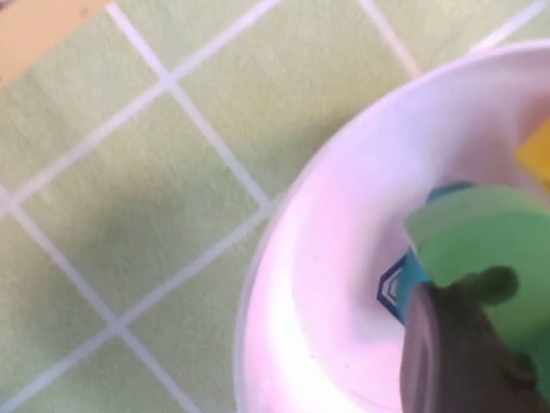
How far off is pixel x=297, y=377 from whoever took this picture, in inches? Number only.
7.2
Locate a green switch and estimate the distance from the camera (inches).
No green switch visible.
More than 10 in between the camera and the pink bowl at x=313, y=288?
No.
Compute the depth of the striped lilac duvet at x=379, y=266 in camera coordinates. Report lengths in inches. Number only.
Striped lilac duvet not visible.
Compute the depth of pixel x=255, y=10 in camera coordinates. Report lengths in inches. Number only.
6.9
